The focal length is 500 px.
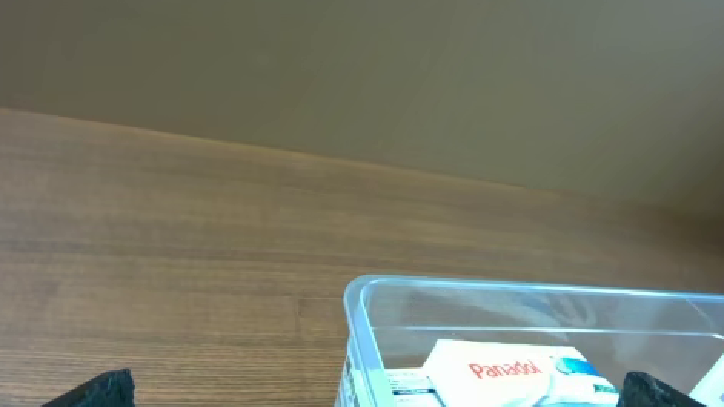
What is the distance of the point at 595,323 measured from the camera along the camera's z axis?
322mm

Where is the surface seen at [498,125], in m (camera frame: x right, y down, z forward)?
(0.178, -0.102, 0.646)

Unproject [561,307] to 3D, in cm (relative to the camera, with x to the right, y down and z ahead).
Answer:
(12.5, 6.5, 30.6)

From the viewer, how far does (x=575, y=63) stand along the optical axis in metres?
0.62

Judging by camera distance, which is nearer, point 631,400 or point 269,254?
point 631,400

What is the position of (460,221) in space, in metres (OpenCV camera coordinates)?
(0.112, 0.021, 0.565)

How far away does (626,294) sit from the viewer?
1.030 feet

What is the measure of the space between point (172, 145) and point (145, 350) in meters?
0.31

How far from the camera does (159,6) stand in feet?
1.69

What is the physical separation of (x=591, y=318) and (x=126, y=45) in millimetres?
507

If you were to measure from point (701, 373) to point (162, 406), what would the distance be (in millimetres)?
380

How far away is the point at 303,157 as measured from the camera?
24.28 inches

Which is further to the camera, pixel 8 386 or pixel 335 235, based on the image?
pixel 335 235

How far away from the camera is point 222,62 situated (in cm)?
55.3

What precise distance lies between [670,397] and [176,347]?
0.29 metres

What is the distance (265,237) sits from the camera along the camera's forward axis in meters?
0.45

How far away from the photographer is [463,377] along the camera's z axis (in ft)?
0.79

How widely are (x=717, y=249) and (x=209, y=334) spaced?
69.7 cm

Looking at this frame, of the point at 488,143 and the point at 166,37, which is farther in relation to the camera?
the point at 488,143

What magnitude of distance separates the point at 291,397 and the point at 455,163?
0.44 meters

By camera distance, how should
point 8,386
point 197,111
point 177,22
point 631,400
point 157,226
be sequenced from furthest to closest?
point 197,111 → point 177,22 → point 157,226 → point 8,386 → point 631,400

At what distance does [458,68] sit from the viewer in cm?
59.7

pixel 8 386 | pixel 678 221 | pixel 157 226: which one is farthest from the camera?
pixel 678 221
